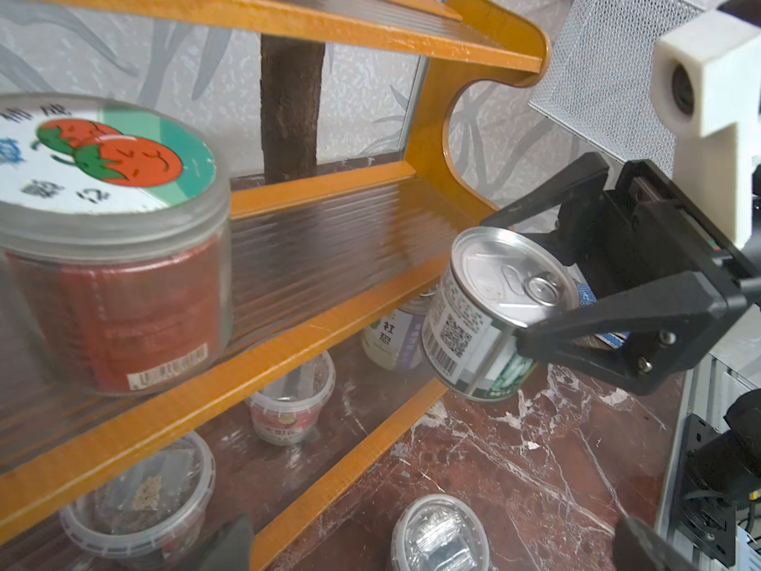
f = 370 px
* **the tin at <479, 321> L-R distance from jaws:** Right 25 millimetres
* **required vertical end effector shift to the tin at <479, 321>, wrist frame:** Up 10 millimetres
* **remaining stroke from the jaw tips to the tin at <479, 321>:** 100 millimetres
